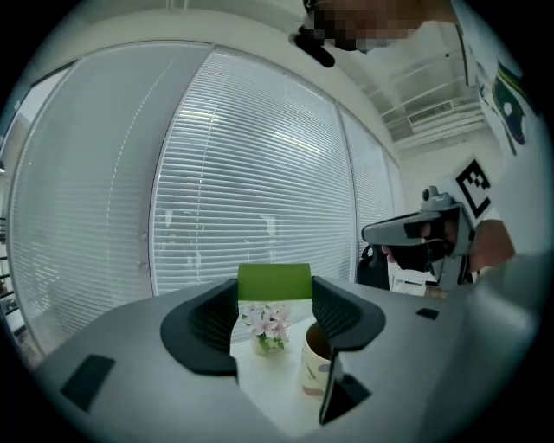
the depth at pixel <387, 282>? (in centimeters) 75.5 cm
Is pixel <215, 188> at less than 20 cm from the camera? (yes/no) no
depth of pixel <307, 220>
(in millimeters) 632 mm
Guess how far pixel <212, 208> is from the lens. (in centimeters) 42.9 cm
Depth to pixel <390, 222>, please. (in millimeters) 124 mm
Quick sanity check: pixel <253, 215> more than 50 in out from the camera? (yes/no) no
